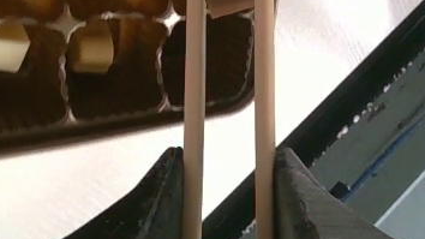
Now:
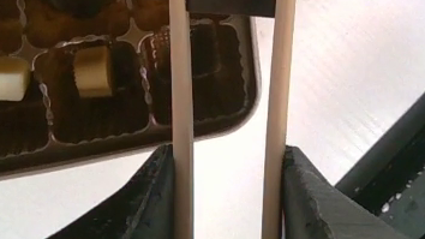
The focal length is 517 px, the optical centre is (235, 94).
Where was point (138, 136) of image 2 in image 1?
[152, 114]
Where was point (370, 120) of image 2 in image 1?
[296, 107]
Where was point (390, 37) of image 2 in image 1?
[323, 37]
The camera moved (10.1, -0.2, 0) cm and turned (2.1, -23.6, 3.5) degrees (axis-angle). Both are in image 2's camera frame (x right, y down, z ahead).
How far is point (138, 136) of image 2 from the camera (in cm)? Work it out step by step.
Same point in image 1: (152, 114)
Lens distortion: small
With the camera's turn undone = (152, 114) rotated by (-2.1, 23.6, -3.5) degrees = (370, 132)
Parallax in x = 370 - 138 = 232 px
Pixels from centre = 370 - 235 = 135 px
Depth = (focal length · move right - pixels from centre · move ahead) / parallax = (517 · 10.1 - 135 · 0) / 232 = (5221.7 - 0) / 232 = 5221.7 / 232 = 22.5 cm
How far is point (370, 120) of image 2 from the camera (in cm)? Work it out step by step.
Same point in image 1: (296, 107)
Lens distortion: small
With the camera's turn undone = (296, 107) rotated by (-2.1, 23.6, -3.5) degrees = (539, 118)
Parallax in x = 539 - 370 = 169 px
Pixels from centre = 539 - 235 = 304 px
Depth = (focal length · move right - pixels from centre · move ahead) / parallax = (517 · 10.1 - 304 · 0) / 169 = (5221.7 - 0) / 169 = 5221.7 / 169 = 30.9 cm
